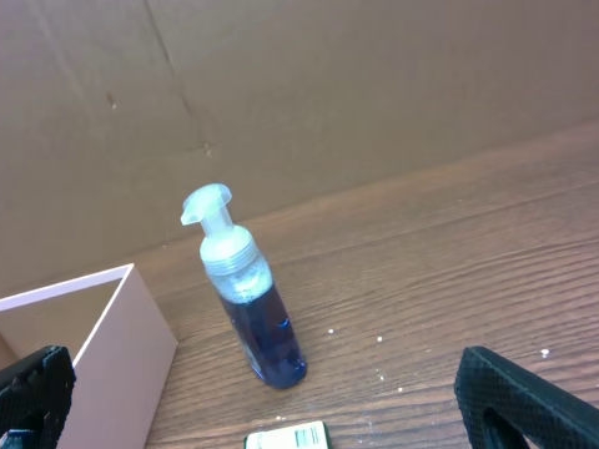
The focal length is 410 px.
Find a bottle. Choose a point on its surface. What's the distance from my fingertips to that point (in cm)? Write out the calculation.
Where the fingertips would meet: pixel (257, 371), depth: about 9.5 cm
Bottle: pixel (235, 263), depth: about 28.6 cm
Forward = object depth - fingertip depth = 28.6 - 9.5 = 19.1 cm
Right of the fingertips: about -1.6 cm
Down from the fingertips: about -0.6 cm
Straight-line distance = sqrt(forward^2 + right^2 + down^2) = sqrt(19.1^2 + (-1.6)^2 + (-0.6)^2) = 19.2 cm
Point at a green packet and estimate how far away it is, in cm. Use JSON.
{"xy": [307, 430], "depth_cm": 25.4}
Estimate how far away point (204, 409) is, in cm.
33.2
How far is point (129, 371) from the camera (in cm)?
32.4
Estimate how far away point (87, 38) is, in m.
0.530
